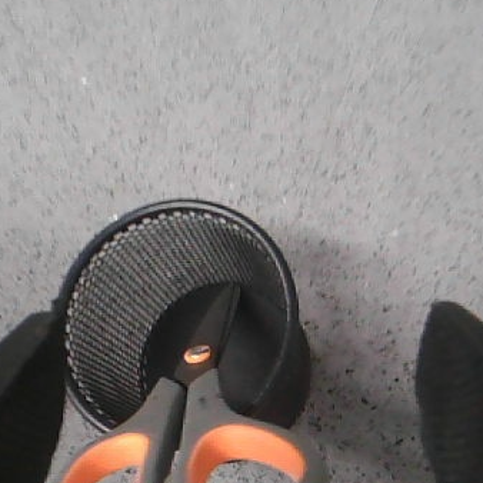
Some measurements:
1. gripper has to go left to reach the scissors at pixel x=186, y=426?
Yep
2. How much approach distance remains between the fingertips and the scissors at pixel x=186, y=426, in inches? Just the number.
1.9
